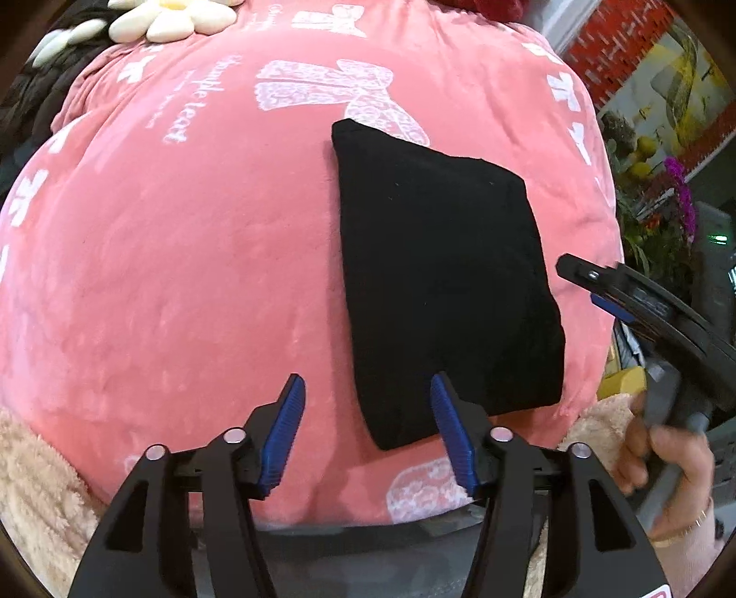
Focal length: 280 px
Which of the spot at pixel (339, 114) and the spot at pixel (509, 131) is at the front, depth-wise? spot at pixel (339, 114)
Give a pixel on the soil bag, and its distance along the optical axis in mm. can't see any soil bag
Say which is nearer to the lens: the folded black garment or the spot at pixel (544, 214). folded black garment
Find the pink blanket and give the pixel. (183, 275)
